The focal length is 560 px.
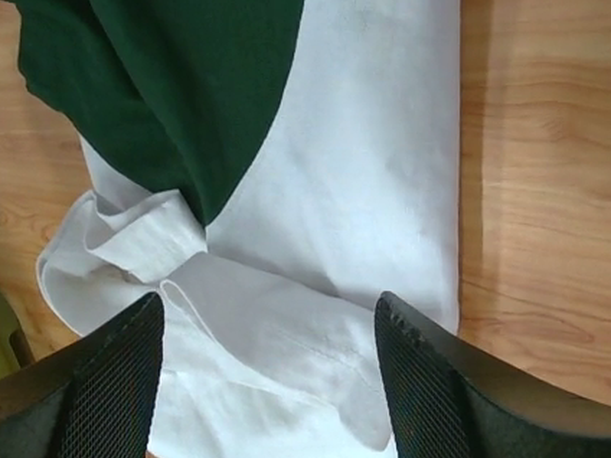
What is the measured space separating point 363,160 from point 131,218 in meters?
0.131

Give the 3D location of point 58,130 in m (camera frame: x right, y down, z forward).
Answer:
(-0.155, -0.062, 0.340)

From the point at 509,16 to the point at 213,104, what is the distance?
11.5cm

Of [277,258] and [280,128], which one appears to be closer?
[280,128]

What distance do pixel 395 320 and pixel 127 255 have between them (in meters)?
0.183

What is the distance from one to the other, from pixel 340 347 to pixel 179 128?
0.362 feet

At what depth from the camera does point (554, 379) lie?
214mm

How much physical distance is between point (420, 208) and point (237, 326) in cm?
9.0

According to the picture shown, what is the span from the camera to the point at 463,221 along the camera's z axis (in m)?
0.209

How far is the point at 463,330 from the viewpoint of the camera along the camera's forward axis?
22.9cm

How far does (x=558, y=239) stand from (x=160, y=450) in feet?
0.871

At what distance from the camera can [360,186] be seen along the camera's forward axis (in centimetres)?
20.1

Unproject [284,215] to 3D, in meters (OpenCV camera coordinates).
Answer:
(-0.009, -0.006, 0.232)

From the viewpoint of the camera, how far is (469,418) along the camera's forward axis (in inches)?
3.21

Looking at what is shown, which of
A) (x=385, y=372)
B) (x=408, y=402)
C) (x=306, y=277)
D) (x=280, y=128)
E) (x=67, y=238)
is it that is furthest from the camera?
(x=67, y=238)

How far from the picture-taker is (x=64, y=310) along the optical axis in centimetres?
28.9

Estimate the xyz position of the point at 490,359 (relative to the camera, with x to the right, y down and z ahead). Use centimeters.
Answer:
(3.2, 2.3, 9.8)

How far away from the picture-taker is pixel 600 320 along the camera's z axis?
0.641 feet

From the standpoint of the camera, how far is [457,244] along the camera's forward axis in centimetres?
20.3

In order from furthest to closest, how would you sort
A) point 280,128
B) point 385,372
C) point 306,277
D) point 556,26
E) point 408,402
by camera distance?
point 306,277 → point 280,128 → point 556,26 → point 385,372 → point 408,402

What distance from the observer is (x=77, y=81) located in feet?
0.883

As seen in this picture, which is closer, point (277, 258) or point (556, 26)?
point (556, 26)
